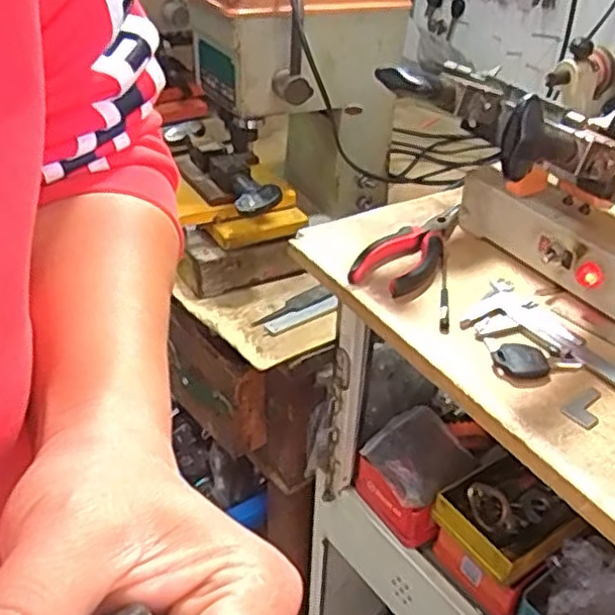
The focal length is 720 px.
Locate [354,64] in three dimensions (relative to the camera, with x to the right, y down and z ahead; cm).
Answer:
(4.8, -24.4, 71.7)

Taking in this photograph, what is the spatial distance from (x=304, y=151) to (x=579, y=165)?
1.369ft

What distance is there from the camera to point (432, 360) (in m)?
0.480

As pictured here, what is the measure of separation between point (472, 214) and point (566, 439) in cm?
24.4

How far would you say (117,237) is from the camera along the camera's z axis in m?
0.283

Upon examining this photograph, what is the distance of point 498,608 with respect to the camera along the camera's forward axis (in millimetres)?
640

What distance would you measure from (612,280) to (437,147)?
25.29 inches

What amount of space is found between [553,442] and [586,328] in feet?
0.409

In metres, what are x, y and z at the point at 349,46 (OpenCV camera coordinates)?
(0.043, -0.259, 0.713)

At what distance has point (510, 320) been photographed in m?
0.506

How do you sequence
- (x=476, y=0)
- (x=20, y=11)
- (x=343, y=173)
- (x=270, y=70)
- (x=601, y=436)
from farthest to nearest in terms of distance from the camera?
(x=476, y=0) > (x=343, y=173) > (x=270, y=70) > (x=601, y=436) > (x=20, y=11)

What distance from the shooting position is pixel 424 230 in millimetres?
587

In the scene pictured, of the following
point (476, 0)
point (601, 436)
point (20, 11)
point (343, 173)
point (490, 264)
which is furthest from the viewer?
point (476, 0)

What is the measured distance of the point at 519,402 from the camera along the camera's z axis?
0.444m

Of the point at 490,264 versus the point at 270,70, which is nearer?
the point at 490,264

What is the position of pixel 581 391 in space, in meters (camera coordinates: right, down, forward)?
(0.178, 0.054, 0.454)

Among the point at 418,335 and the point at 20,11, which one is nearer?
the point at 20,11

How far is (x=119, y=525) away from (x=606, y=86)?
58.1cm

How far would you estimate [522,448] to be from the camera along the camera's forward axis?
1.368ft

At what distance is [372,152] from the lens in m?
0.787

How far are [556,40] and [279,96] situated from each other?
22.70 inches

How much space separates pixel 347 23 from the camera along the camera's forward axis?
28.04 inches

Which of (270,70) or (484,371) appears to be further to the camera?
(270,70)
